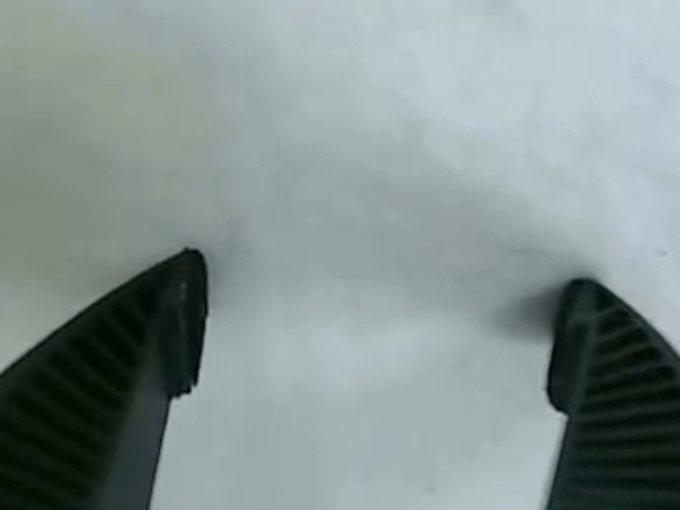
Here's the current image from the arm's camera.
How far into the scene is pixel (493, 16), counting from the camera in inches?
4.3 in.
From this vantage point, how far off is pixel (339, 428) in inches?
5.7 in.
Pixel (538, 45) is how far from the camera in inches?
4.4 in.
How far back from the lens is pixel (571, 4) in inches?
4.3 in.
